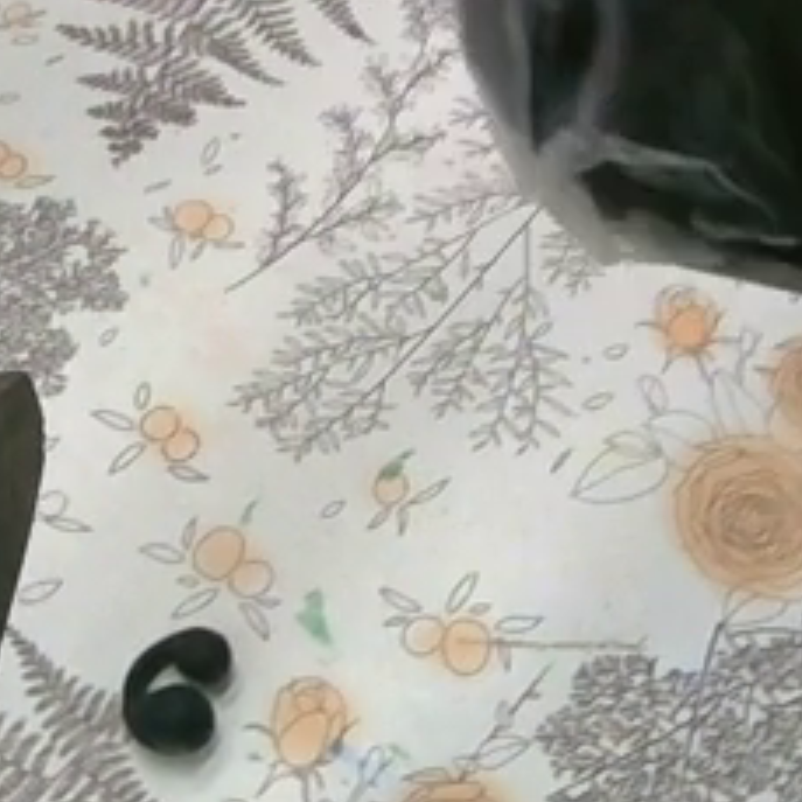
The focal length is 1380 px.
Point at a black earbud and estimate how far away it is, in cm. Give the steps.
Location: (173, 723)
Endpoints: (176, 635), (176, 751)
Apparent span = 751 - 635 = 116 px
Actual span ≈ 2.4 cm
Depth = focal length · actual span / apparent span = 1380 · 2.4 / 116 = 28.6 cm
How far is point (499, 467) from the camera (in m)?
0.336
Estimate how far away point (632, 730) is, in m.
0.304
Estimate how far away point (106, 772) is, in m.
0.292
